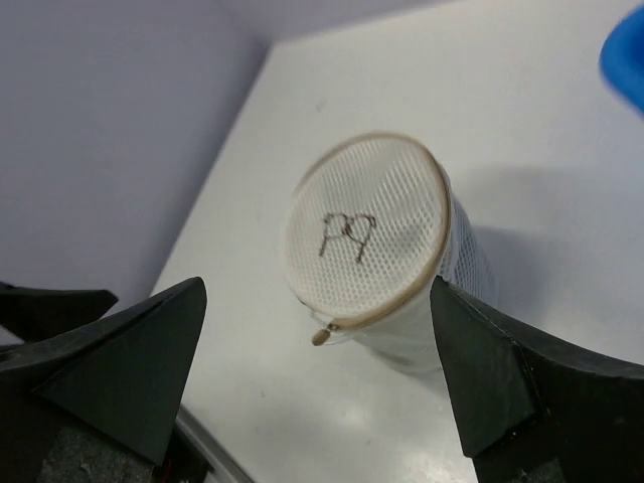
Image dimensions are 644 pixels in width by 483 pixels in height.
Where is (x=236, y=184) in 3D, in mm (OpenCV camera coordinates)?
(-175, -103, 744)

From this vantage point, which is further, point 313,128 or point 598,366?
point 313,128

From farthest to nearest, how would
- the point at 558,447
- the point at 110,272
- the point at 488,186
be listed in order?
the point at 110,272 > the point at 488,186 > the point at 558,447

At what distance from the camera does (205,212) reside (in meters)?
0.77

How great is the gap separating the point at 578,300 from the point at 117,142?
2.480 feet

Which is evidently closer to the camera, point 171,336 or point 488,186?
point 171,336

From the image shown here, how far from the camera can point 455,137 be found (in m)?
0.48

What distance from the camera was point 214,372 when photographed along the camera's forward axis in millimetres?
575

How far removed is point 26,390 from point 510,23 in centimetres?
58.9

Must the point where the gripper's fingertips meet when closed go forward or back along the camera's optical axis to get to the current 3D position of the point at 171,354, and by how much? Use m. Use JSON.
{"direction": "back", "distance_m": 0.030}

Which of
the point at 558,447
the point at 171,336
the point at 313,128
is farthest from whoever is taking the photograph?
the point at 313,128

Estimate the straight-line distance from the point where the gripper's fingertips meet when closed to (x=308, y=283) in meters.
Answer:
0.18

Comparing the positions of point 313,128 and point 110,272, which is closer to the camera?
point 313,128

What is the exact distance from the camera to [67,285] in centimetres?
70.2

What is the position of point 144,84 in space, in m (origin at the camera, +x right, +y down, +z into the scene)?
(-0.352, -0.295, 0.743)

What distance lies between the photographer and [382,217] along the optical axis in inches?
11.78

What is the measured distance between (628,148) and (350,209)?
261 millimetres

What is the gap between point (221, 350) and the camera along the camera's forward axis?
0.58 meters

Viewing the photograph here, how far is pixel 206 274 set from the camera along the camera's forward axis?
2.254 ft

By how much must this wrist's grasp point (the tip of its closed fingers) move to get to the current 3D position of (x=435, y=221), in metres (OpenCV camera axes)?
(0.077, -0.030, 0.121)

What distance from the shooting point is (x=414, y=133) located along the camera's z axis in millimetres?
519

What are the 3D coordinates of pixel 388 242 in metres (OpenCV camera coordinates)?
(0.043, 0.002, 0.290)

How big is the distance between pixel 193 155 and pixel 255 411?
55.2 cm

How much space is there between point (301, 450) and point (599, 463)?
1.420 ft

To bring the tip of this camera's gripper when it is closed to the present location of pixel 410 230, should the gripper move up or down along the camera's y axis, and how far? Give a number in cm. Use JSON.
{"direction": "up", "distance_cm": 2.5}

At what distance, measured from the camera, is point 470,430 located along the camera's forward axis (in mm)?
109

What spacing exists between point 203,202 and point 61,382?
0.76m
